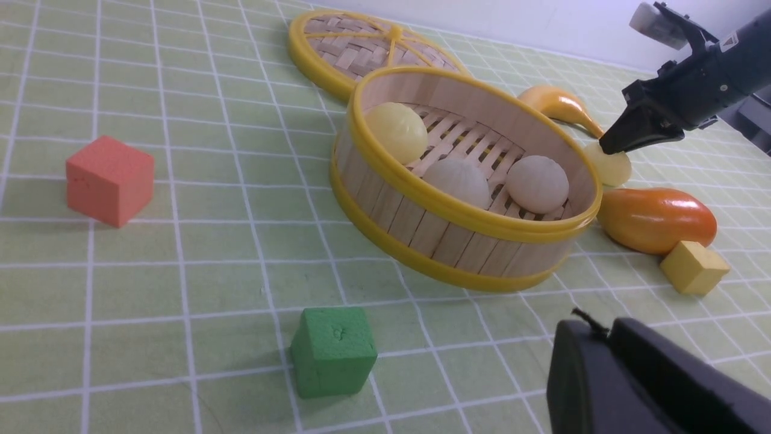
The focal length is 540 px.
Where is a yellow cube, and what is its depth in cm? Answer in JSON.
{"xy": [694, 267], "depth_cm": 48.0}
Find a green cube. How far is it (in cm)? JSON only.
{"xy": [333, 342], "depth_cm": 27.7}
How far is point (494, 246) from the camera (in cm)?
37.2
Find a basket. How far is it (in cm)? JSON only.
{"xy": [494, 249], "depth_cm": 37.4}
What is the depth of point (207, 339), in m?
0.293
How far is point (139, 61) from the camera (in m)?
0.472
